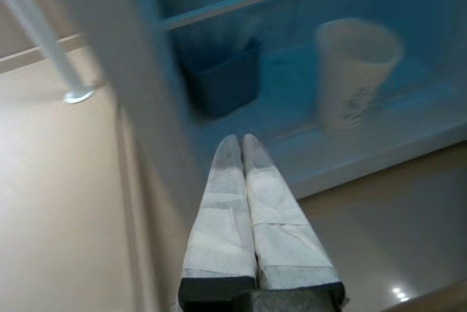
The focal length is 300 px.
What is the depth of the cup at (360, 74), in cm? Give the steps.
Real size ≈ 10.0 cm
Opposite edges: (359, 18), (362, 117)
Size in the image = √((362 − 359)² + (117 − 18)²) = 99 px
Distance = focal length × real size / size in the image = 300 × 10.0 / 99 = 30.3 cm
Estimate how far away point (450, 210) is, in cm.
32.5
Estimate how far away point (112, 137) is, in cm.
50.8
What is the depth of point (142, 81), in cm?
18.0
